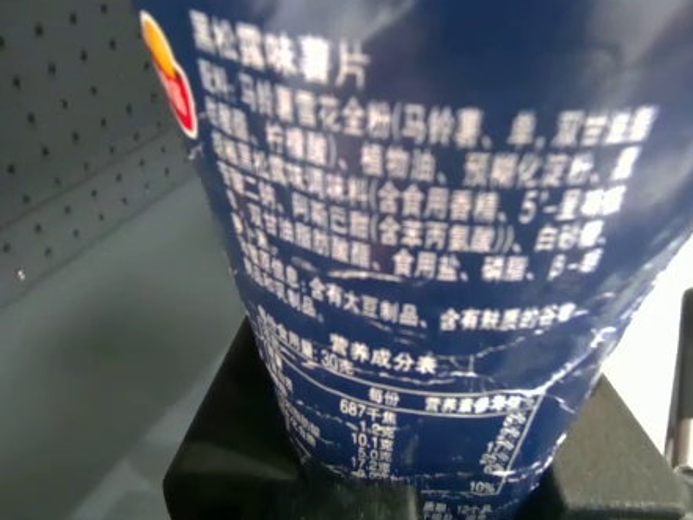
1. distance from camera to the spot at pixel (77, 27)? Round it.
34 cm
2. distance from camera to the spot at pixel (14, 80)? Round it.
32 cm
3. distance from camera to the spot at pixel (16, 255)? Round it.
36 cm
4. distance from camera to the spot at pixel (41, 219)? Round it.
37 cm
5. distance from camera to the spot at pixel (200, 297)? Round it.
39 cm
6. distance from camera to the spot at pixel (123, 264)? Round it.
41 cm
